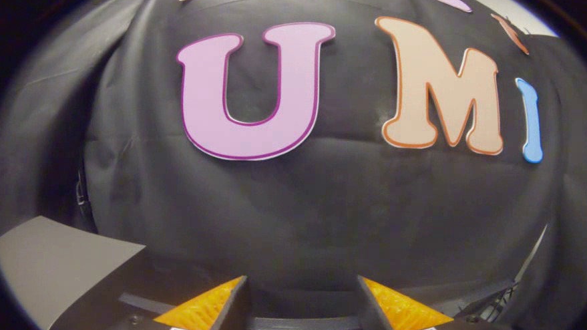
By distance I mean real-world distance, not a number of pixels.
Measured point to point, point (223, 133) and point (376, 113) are 265 mm apart.
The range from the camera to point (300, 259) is 400 mm.
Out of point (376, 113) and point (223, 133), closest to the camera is point (376, 113).
